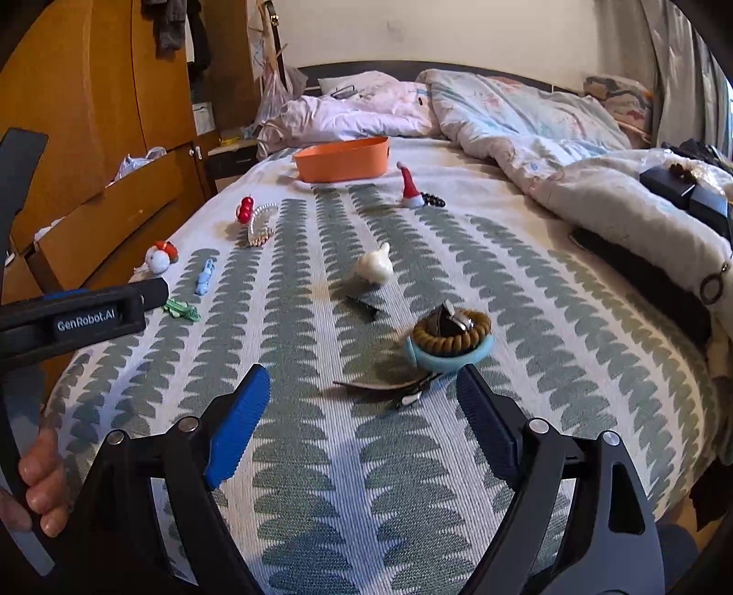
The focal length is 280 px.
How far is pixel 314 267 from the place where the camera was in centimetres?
30.4

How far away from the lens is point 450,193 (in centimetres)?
44.4

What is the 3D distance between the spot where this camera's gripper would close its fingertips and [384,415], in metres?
0.055

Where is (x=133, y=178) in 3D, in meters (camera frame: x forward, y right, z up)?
(0.743, -0.863, 0.436)

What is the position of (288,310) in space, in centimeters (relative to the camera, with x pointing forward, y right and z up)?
(25.3, -6.7, -1.5)

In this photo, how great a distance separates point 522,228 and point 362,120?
2.613 feet

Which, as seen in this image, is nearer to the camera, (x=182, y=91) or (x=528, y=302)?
(x=528, y=302)

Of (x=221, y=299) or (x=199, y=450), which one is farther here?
(x=221, y=299)

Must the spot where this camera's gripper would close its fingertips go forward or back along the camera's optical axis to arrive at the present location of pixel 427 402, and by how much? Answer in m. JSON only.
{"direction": "forward", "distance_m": 0.041}

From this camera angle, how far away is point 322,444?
0.151 meters

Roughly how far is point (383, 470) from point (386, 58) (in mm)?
1923

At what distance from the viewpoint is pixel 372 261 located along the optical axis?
23.5 cm

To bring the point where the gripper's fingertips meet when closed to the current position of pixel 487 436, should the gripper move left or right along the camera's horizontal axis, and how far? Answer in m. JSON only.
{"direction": "right", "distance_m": 0.039}

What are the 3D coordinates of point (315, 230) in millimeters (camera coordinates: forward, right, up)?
(369, -62, 85)

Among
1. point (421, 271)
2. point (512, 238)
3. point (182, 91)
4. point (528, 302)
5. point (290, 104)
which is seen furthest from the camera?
point (182, 91)

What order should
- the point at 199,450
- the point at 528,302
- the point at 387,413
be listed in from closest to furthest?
the point at 199,450, the point at 387,413, the point at 528,302

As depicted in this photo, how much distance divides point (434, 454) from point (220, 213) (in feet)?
1.637

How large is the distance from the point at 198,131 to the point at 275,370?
1.899 meters

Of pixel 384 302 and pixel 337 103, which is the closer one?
pixel 384 302

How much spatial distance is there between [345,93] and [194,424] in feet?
4.566

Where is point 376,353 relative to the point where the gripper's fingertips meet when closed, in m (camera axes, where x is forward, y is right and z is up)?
(0.075, 0.009, -0.007)

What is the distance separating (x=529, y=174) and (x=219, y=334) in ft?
1.768

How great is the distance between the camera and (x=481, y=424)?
82mm

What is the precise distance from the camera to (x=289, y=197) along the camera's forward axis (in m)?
0.501

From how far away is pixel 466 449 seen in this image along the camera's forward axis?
0.139m

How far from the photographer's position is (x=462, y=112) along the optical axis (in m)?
0.861

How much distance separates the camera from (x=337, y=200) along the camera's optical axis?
469 mm
